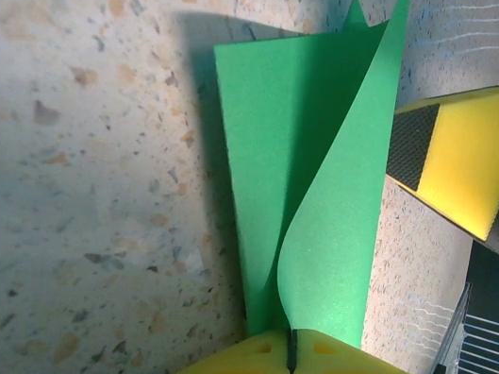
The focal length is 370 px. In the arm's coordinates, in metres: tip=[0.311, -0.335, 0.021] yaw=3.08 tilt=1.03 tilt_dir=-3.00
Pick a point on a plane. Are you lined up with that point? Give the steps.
Plane: pixel (302, 169)
Going straight down, the gripper lands at: (260, 337)
Gap right in the image ≈ 0.004 m
Gap up in the image ≈ 0.045 m
Image right, in the arm's axes = (cos(yaw), sin(yaw)) = (cos(3.08), sin(3.08)) = (-0.998, 0.062)
Image up, in the arm's axes = (-sin(yaw), cos(yaw)) = (-0.062, -0.998)
Move = gap right × image right + gap up × image up = 0.004 × (-0.998, 0.062) + 0.045 × (-0.062, -0.998) = (-0.007, -0.045) m
New position = tip + move = (0.311, -0.335) + (-0.007, -0.045) = (0.304, -0.380) m
Length of the move = √((-0.007)² + (-0.045)²) = 0.046 m
Lined up (within 0.02 m)? 0.046 ≥ 0.02, so no
